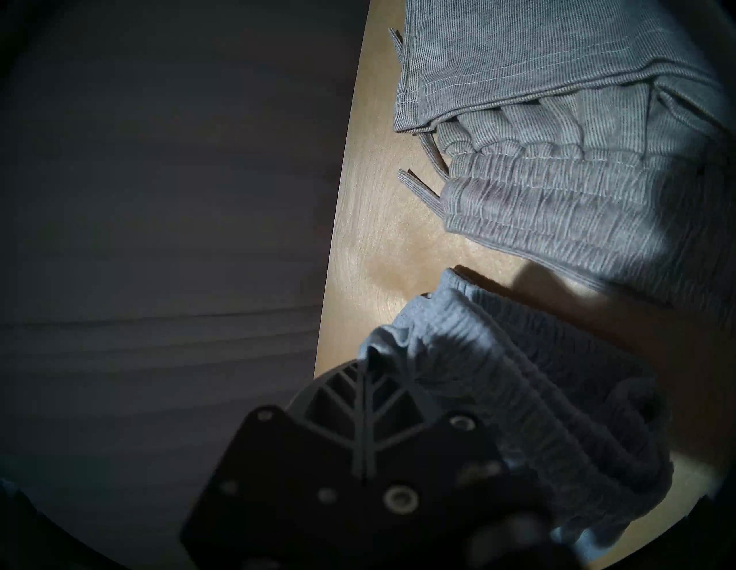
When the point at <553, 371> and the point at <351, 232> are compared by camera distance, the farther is the point at <351, 232>.
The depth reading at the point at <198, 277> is 29.3 inches.
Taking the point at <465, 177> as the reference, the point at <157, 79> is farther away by 14.6 inches.
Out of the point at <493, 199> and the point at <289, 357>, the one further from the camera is the point at <289, 357>.
